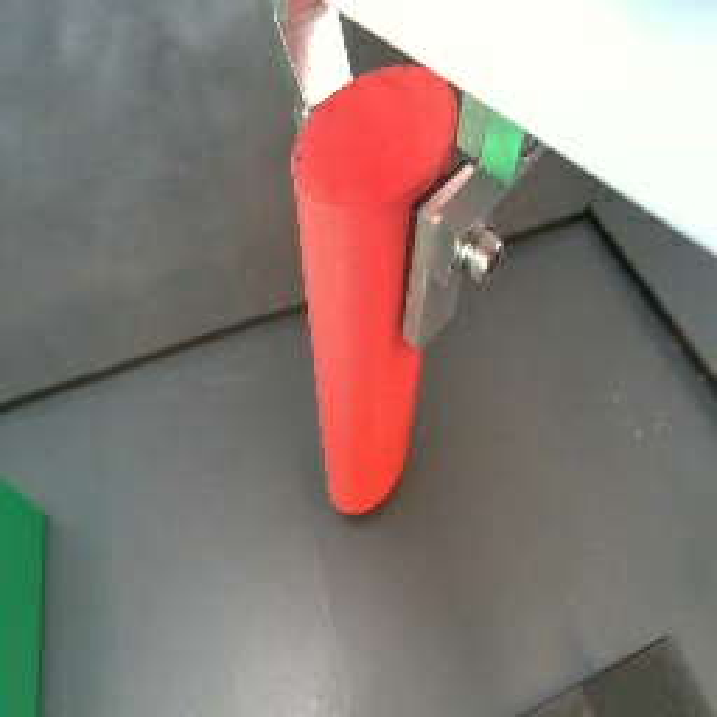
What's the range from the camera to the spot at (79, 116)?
Looks like 25.9 cm.
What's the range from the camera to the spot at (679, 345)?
Looks like 28.0 cm.
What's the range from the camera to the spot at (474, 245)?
Looks like 10.9 cm.
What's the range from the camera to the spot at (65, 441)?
Looks like 26.7 cm.
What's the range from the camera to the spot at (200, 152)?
Looks like 27.4 cm.
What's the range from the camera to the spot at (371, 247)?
Looks like 11.7 cm.
